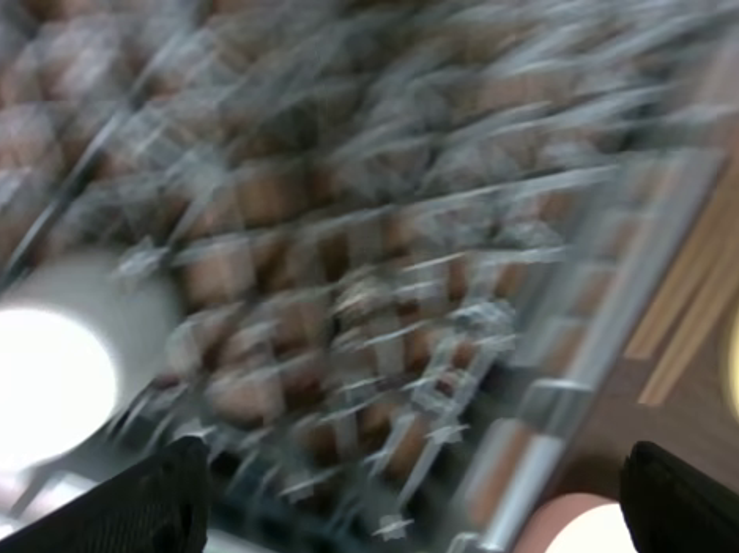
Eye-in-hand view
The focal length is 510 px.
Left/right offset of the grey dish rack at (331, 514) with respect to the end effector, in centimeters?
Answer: left by 5.5 centimeters
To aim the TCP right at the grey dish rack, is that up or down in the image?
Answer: down
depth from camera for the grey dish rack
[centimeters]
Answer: roughly 32.4 centimeters
